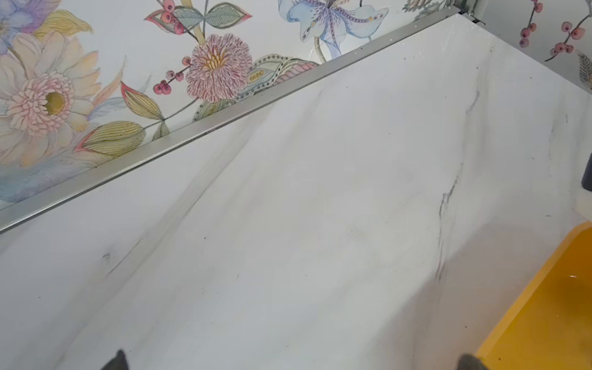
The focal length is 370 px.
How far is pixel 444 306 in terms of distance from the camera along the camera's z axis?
331 millimetres

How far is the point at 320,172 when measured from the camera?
40.9 centimetres

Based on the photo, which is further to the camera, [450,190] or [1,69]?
[450,190]

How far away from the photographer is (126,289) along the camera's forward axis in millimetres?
331

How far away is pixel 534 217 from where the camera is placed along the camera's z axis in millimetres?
386

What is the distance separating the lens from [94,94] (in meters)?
0.38

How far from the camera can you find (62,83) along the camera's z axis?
0.36m

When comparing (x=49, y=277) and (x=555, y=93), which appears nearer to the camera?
(x=49, y=277)

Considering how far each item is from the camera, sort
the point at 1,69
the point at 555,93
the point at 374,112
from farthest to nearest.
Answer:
1. the point at 555,93
2. the point at 374,112
3. the point at 1,69

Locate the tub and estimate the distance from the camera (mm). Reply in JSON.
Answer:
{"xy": [575, 303], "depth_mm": 336}

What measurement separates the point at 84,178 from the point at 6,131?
82 mm

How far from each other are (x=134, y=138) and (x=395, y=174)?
0.30 meters

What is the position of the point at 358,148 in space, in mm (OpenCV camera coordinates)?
(72, -41, 430)

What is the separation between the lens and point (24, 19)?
30.6cm

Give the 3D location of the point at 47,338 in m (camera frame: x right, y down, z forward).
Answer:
(-0.199, 0.114, 0.306)

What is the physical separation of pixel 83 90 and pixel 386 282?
34.2 centimetres

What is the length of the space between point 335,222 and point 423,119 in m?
0.18

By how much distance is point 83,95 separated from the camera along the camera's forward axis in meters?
0.38
